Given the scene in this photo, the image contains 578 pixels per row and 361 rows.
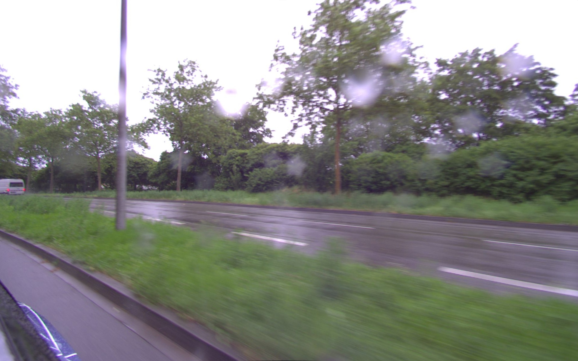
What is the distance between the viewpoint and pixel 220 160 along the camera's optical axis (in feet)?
118

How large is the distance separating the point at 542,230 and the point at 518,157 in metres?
10.1

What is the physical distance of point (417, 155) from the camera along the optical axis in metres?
25.4

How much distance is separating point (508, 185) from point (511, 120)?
9.61m

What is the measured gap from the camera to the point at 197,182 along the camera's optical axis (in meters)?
41.3

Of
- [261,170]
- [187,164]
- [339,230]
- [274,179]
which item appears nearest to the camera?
[339,230]

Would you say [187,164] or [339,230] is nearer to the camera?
[339,230]

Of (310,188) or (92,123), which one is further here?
(92,123)

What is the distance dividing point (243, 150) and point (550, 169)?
27.6 metres

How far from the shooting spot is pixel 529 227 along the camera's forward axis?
8.91 metres

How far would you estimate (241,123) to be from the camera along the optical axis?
40.4 meters

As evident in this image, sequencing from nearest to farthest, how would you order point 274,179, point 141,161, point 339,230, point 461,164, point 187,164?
point 339,230 → point 461,164 → point 274,179 → point 187,164 → point 141,161

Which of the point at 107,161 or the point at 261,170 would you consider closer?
the point at 261,170

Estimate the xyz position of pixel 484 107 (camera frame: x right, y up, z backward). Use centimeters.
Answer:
(1668, 584, -2501)

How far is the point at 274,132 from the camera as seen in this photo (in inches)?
1655

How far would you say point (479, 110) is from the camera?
2286 cm

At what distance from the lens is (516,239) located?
9.40 metres

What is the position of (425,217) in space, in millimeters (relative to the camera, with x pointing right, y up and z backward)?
(5162, -1351, -10993)

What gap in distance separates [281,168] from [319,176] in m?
5.71

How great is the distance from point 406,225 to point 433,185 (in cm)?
798

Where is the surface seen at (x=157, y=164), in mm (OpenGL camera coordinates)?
(-17599, 2083, -41666)

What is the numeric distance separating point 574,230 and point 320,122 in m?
12.3

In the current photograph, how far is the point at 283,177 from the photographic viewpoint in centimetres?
2857
